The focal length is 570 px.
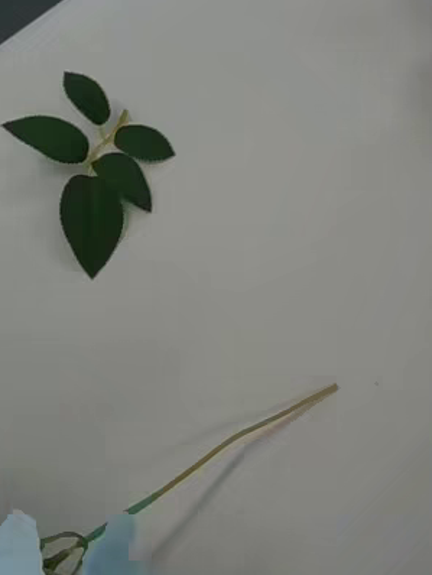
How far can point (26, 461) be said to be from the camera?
13.04 inches

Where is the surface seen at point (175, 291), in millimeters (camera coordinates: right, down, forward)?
(-27, 3, 384)

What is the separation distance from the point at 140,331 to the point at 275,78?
244mm

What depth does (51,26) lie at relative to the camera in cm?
49.7

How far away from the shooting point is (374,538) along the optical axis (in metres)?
0.31

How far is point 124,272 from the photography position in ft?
1.28

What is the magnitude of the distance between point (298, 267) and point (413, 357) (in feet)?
0.32

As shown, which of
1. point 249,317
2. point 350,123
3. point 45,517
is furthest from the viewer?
point 350,123

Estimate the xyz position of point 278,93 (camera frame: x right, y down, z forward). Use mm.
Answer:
(50, -155, 467)

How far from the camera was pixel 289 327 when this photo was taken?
0.37m

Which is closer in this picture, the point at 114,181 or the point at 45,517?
the point at 45,517

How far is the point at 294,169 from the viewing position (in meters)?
0.43

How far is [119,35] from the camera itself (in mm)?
493

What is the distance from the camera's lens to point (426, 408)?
34.9 centimetres

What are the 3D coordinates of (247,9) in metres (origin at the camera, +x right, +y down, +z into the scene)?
(0.028, -0.242, 0.510)

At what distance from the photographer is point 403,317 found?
1.239 feet

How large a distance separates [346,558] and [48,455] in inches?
7.21

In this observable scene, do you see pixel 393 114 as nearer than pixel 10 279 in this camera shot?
No

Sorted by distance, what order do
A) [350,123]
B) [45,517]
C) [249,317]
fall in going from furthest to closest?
[350,123], [249,317], [45,517]

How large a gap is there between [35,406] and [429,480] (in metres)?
0.24

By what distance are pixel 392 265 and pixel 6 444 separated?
0.28 meters

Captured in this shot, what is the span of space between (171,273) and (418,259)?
0.566 feet
